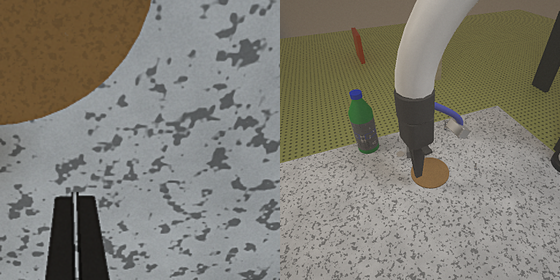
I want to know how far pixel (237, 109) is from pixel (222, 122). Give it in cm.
0.7 centimetres.
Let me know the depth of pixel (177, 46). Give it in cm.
15.8 centimetres.
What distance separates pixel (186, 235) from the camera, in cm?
21.8 centimetres.
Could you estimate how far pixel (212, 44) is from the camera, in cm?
15.9 centimetres.
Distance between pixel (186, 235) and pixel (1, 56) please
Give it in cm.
11.8 centimetres.
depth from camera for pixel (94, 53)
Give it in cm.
15.0 centimetres.
